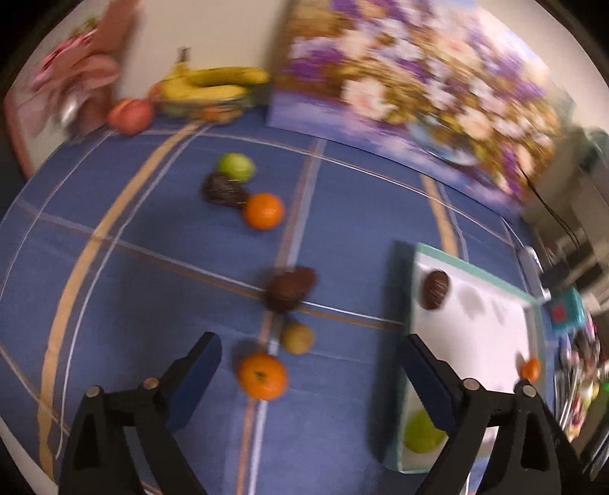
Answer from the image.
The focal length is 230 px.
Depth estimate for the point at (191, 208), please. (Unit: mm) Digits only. 232
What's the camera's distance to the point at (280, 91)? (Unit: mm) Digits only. 300
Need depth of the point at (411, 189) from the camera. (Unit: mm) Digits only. 329
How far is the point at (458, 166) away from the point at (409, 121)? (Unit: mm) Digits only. 132
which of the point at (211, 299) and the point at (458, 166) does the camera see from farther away point at (458, 166)
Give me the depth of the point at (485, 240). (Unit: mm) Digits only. 322
